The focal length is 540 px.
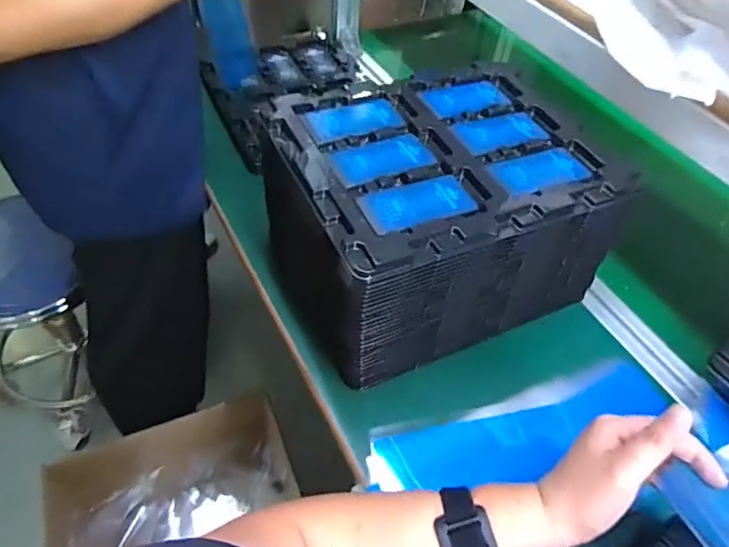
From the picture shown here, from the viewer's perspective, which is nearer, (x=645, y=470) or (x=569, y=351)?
(x=645, y=470)

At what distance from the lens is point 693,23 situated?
472 millimetres

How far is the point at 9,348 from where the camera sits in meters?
1.18

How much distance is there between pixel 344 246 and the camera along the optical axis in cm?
39.2

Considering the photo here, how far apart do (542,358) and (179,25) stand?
19.31 inches

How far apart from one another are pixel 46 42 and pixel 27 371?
96.8cm

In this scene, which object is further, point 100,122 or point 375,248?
point 100,122

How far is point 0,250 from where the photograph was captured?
3.484 ft

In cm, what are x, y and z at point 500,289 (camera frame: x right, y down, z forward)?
(12.1, 1.5, 48.5)

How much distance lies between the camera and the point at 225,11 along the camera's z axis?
69.7 centimetres

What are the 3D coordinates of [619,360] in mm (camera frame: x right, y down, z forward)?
(253, 86, 540)

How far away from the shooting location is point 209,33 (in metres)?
0.69

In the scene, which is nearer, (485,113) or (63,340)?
(485,113)

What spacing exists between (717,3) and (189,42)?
49.1cm

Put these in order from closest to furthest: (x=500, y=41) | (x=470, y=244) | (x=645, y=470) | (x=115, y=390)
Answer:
1. (x=645, y=470)
2. (x=470, y=244)
3. (x=115, y=390)
4. (x=500, y=41)

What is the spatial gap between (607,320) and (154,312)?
58.3 cm

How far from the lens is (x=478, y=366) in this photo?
531 mm

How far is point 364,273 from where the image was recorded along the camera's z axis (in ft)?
1.25

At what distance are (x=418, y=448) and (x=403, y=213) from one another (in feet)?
0.69

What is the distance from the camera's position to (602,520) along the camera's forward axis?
354 millimetres

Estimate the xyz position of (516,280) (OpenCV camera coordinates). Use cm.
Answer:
(13.6, 0.6, 48.5)

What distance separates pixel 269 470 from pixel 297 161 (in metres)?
0.77

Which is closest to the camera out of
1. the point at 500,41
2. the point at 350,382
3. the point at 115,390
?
the point at 350,382
